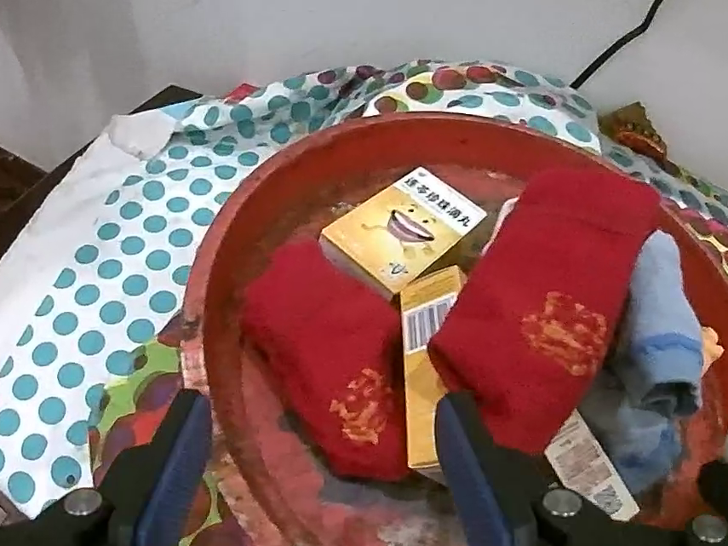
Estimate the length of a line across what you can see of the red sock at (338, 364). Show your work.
Physical span ≈ 5.7 cm
Opposite edges: (286, 397), (400, 325)
Span in pixels = √((400 − 286)² + (397 − 325)²) = 135 px
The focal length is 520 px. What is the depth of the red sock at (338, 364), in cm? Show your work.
Distance from the camera = focal length × physical span / span in pixels = 520 × 5.7 / 135 = 22.0 cm
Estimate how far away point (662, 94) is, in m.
0.393
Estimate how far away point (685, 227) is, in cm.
29.4
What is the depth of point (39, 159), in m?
1.061
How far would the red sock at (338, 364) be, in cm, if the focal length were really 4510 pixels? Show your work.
Distance from the camera = focal length × physical span / span in pixels = 4510 × 5.7 / 135 = 190.4 cm
